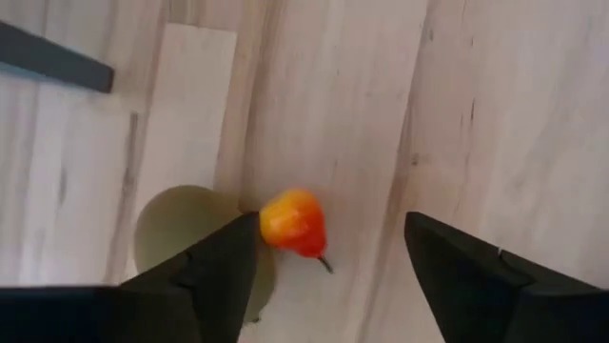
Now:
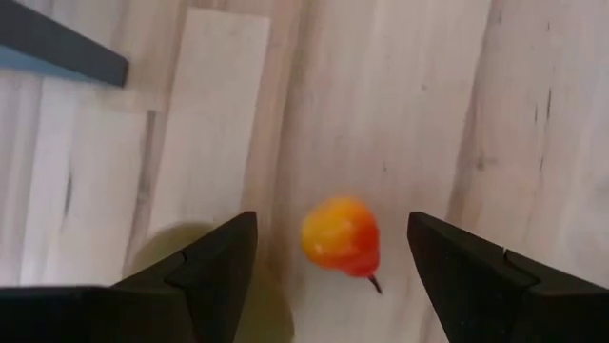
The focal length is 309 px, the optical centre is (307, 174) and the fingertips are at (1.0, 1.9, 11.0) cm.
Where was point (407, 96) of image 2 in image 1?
[354, 102]
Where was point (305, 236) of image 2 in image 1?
[263, 221]
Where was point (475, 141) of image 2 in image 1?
[411, 141]
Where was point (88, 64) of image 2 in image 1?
[79, 75]
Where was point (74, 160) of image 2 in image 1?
[67, 158]
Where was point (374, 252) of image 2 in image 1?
[322, 234]
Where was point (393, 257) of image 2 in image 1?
[343, 241]
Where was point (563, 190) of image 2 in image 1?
[484, 184]
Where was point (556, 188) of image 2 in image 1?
[478, 182]
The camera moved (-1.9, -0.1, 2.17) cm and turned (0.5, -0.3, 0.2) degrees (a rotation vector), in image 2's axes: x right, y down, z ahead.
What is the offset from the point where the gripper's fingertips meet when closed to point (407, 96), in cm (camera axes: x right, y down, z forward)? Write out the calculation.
In image 1: (354, 102)
Lens distortion: small
With the camera's turn undone = (354, 102) rotated by (-0.5, 0.3, -0.2) degrees = (355, 105)
Shift in x = 355 - 407 = -52 px
Pixels from centre = 355 - 307 = 48 px
Depth = (focal length * move right - pixels from centre * move ahead) / shift = (309 * (-1.9) - 48 * 2.17) / (-52) = (-587.1 - 104.16) / (-52) = -691.26 / (-52) = 13.3 cm
Right of the camera = (x - centre x) * depth / focal length = (407 - 307) * 13.3 / 309 = 4.3 cm
Down from the camera = (y - centre y) * depth / focal length = (96 - 174) * 13.3 / 309 = -3.4 cm
From the fingertips = (right, down, depth) - fingertips = (4.3, -3.4, 13.3) - (1.0, 1.9, 11.0) = (3.3, -5.3, 2.3) cm
Between the fingers? no
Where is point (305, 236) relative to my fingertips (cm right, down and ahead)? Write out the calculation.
In image 1: (263, 221)
Lens distortion: small
With the camera's turn undone = (263, 221) rotated by (-0.5, 0.3, -0.2) degrees = (265, 224)
Shift in x = 265 - 305 = -40 px
Pixels from centre = 265 - 307 = -42 px
Depth = (focal length * move right - pixels from centre * move ahead) / shift = (309 * (-1.9) - (-42) * 2.17) / (-40) = (-587.1 - (-91.14)) / (-40) = -495.96 / (-40) = 12.4 cm
Right of the camera = (x - centre x) * depth / focal length = (305 - 307) * 12.4 / 309 = -0.1 cm
Down from the camera = (y - centre y) * depth / focal length = (236 - 174) * 12.4 / 309 = 2.5 cm
From the fingertips = (right, down, depth) - fingertips = (-0.1, 2.5, 12.4) - (1.0, 1.9, 11.0) = (-1.1, 0.6, 1.4) cm
Between the fingers? maybe
